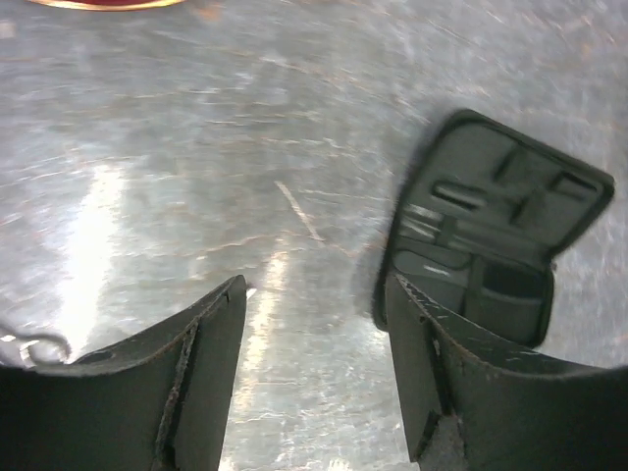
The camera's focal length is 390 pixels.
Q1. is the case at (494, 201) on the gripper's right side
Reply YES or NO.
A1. YES

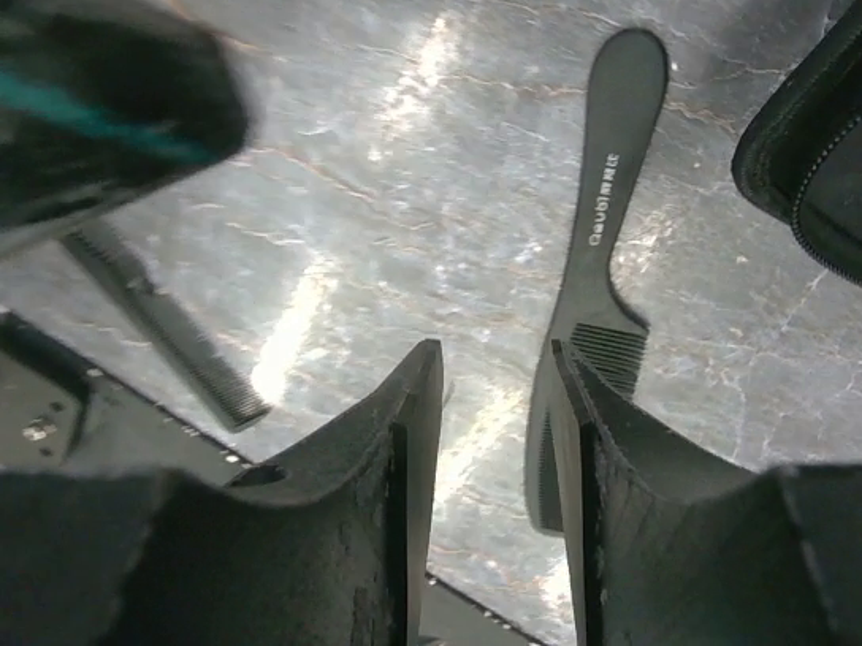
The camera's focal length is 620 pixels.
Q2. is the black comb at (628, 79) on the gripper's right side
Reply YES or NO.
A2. YES

